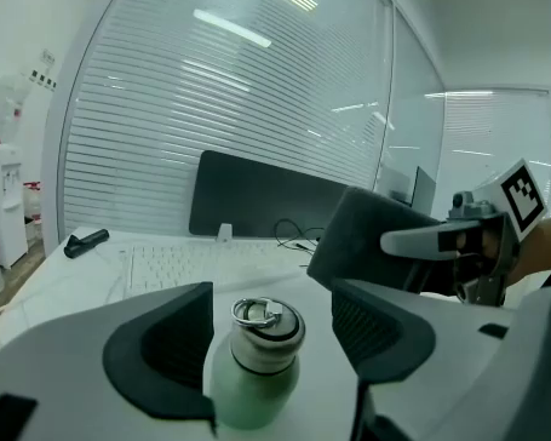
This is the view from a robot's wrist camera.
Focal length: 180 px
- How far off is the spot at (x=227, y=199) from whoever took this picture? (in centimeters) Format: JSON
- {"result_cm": 51.0}
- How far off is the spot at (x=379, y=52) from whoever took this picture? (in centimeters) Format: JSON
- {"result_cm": 67.4}
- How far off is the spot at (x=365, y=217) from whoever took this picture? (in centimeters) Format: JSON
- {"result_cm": 19.1}
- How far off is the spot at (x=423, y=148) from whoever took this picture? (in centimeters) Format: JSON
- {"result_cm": 115.5}
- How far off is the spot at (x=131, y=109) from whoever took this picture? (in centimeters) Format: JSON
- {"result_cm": 34.0}
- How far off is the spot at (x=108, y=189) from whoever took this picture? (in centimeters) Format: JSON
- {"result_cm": 37.4}
